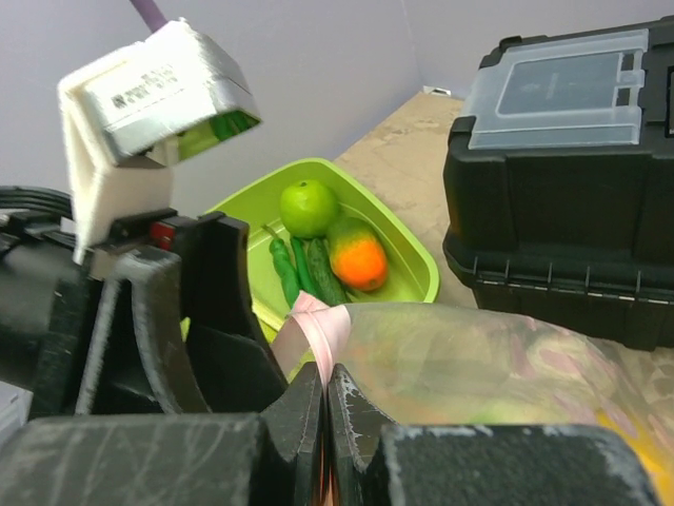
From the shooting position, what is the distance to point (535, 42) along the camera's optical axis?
1.283 feet

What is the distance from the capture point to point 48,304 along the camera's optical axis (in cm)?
15.1

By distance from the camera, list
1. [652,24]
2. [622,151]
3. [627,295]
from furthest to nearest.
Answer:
[652,24]
[627,295]
[622,151]

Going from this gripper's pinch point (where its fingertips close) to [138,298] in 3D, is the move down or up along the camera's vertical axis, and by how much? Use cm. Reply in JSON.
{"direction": "up", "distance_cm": 2.6}

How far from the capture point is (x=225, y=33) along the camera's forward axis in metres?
0.611

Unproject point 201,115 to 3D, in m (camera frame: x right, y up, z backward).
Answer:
(-0.038, 0.039, -0.128)

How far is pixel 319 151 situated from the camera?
2.543ft

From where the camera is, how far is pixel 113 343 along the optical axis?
0.127 meters

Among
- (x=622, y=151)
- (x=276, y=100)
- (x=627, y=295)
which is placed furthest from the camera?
(x=276, y=100)

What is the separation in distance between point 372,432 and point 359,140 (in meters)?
0.739

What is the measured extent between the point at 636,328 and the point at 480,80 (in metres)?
0.234

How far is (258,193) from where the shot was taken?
65.4 cm

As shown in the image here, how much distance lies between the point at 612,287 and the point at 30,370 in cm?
34.1

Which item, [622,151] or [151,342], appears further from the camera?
[622,151]

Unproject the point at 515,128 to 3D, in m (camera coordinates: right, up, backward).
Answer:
(0.125, 0.087, -0.320)

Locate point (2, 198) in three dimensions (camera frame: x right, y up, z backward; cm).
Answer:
(-12.7, 2.1, -17.1)

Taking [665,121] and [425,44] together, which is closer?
[665,121]

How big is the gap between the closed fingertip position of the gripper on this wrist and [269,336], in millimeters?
370

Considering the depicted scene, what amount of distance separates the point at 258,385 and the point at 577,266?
251 mm

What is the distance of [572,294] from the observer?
0.335 meters

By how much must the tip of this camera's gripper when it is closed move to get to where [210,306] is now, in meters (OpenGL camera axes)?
(-0.052, 0.014, -0.054)

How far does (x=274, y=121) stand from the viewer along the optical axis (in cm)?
70.5

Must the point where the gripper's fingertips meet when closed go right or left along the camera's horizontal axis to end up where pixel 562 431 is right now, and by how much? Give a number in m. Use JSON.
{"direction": "right", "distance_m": 0.021}

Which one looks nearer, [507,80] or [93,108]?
[93,108]

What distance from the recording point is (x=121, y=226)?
140 mm

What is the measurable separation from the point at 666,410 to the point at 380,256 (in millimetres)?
290

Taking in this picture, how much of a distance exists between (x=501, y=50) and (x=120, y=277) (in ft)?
1.275
